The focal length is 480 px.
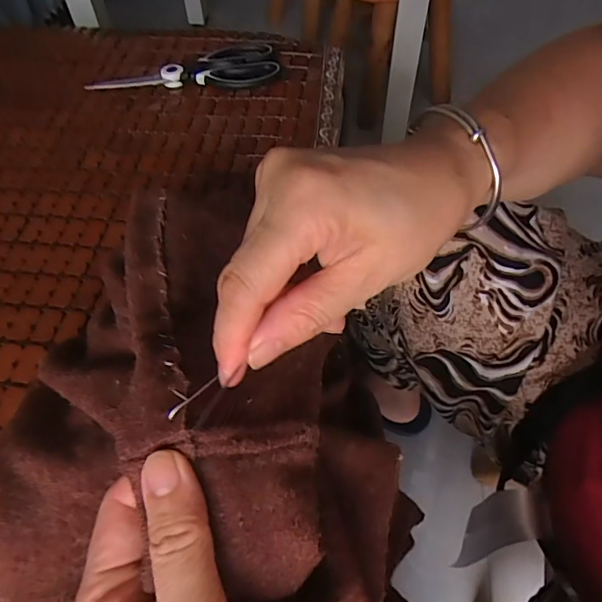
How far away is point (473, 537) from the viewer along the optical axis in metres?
0.417

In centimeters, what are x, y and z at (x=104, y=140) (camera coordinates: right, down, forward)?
(-18.8, -15.3, 45.6)

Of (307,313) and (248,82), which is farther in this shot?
(248,82)

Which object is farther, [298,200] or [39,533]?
[39,533]

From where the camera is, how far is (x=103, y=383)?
240mm

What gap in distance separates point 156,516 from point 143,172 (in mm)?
343

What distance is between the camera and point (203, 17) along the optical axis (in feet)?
4.294

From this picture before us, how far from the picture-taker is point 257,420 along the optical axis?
0.617ft

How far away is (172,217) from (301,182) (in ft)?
0.515

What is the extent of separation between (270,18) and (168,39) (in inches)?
39.36

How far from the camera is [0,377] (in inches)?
12.53

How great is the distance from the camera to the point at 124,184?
421 mm

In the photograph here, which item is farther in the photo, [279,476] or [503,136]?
[503,136]

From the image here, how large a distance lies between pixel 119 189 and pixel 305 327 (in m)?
0.305

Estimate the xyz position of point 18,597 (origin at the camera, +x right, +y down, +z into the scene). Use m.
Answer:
(-0.119, 0.125, 0.201)

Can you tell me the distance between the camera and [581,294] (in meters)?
0.386

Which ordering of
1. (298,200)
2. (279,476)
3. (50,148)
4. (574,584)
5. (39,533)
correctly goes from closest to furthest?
(298,200) → (279,476) → (39,533) → (574,584) → (50,148)

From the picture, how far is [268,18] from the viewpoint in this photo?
4.645 ft

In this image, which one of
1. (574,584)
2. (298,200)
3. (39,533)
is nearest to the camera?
(298,200)

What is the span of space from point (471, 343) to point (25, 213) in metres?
0.398

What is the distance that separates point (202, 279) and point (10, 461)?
0.418 feet

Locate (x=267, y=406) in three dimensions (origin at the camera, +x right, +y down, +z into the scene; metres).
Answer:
(-0.014, 0.044, 0.198)

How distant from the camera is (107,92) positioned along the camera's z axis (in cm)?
48.9
